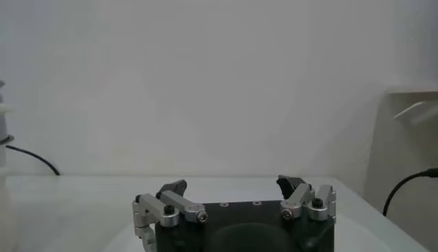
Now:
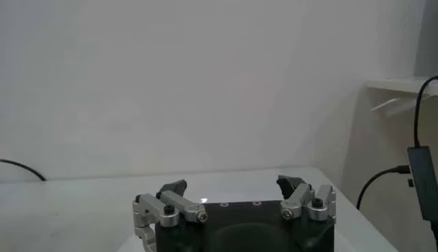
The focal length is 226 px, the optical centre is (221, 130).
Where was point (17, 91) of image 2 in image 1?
[46, 84]
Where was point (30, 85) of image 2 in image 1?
[58, 80]
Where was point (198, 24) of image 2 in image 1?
[220, 27]
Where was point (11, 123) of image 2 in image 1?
[36, 115]
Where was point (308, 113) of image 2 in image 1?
[327, 119]
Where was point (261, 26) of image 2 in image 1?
[280, 30]
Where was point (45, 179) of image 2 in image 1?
[59, 174]
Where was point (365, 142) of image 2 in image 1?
[388, 152]
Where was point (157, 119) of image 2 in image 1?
[173, 118]
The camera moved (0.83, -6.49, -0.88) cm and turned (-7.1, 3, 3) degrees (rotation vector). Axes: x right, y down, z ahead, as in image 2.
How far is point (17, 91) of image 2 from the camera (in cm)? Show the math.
In image 1: (46, 84)
Lens distortion: small
With the camera's turn undone = (46, 84) rotated by (7.1, -3, -3) degrees = (17, 62)
Disparity in y = 62 - 91 = -29 px
Pixels from centre = 62 - 130 = -68 px
Depth = (focal length * move down - pixels from centre * move ahead) / disparity = (226 * (-6.49) - (-68) * (-0.88)) / (-29) = (-1466.74 - 59.84) / (-29) = -1526.58 / (-29) = 52.6 cm
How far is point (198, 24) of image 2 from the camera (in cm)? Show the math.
In image 1: (220, 27)
Lens distortion: small
With the camera's turn undone = (220, 27) rotated by (7.1, -3, -3) degrees = (201, -9)
Disparity in y = -9 - 24 = -33 px
Pixels from centre = -9 - 130 = -139 px
Depth = (focal length * move down - pixels from centre * move ahead) / disparity = (226 * (-6.49) - (-139) * (-0.88)) / (-33) = (-1466.74 - 122.32) / (-33) = -1589.06 / (-33) = 48.2 cm
